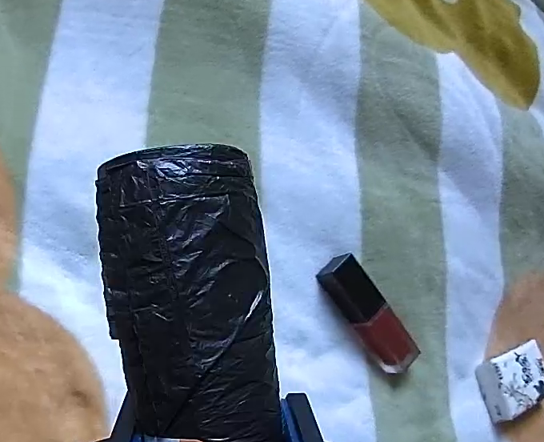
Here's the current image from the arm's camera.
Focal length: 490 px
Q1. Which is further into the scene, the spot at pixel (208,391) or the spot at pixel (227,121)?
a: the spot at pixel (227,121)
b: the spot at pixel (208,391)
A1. a: the spot at pixel (227,121)

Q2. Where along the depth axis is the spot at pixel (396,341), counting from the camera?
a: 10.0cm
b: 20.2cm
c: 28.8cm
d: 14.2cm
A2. c: 28.8cm

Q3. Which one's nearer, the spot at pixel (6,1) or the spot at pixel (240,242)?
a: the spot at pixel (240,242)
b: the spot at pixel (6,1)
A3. a: the spot at pixel (240,242)

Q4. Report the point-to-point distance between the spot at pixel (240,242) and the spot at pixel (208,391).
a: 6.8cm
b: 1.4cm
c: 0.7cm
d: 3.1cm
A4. d: 3.1cm

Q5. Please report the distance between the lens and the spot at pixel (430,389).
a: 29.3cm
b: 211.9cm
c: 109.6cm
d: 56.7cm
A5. a: 29.3cm

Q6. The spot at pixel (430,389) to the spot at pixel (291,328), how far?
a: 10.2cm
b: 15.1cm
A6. a: 10.2cm

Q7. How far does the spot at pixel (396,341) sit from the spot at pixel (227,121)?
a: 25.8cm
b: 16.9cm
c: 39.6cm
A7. b: 16.9cm

